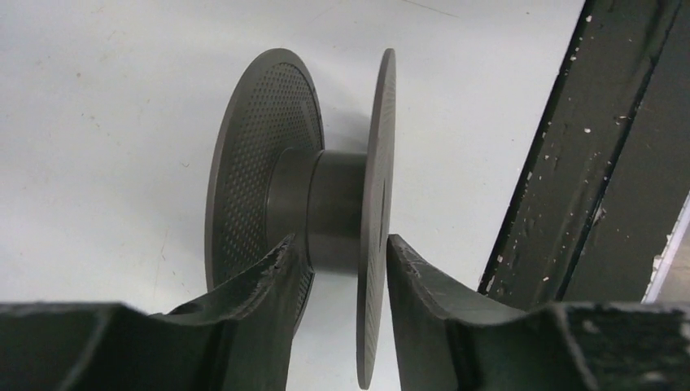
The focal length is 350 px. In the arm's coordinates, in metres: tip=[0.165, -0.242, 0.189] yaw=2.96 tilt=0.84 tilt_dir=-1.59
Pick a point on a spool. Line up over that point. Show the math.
Spool: pixel (288, 187)
Going straight down, the gripper lands at: (356, 229)
Gap right in the image ≈ -0.037 m
Gap up in the image ≈ 0.022 m
Image right, in the arm's axes = (cos(yaw), sin(yaw)) = (cos(2.96), sin(2.96)) = (-0.984, 0.181)
Image up, in the arm's axes = (-sin(yaw), cos(yaw)) = (-0.181, -0.984)
Move = gap right * image right + gap up * image up = -0.037 * (-0.984, 0.181) + 0.022 * (-0.181, -0.984) = (0.032, -0.028) m
Goal = tip + move = (0.165, -0.242) + (0.032, -0.028) = (0.197, -0.270) m
Length of the move = sqrt(0.032^2 + (-0.028)^2) = 0.043 m
Already lined up (within 0.02 m)? 0.043 >= 0.02, so no
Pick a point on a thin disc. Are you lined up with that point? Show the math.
Thin disc: pixel (272, 120)
Going straight down, the gripper lands at: (356, 229)
Gap right in the image ≈ -0.045 m
Gap up in the image ≈ 0.058 m
Image right, in the arm's axes = (cos(yaw), sin(yaw)) = (cos(2.96), sin(2.96)) = (-0.984, 0.181)
Image up, in the arm's axes = (-sin(yaw), cos(yaw)) = (-0.181, -0.984)
Move = gap right * image right + gap up * image up = -0.045 * (-0.984, 0.181) + 0.058 * (-0.181, -0.984) = (0.034, -0.065) m
Goal = tip + move = (0.165, -0.242) + (0.034, -0.065) = (0.199, -0.307) m
Length of the move = sqrt(0.034^2 + (-0.065)^2) = 0.073 m
Lined up (within 0.02 m)? 0.073 >= 0.02, so no
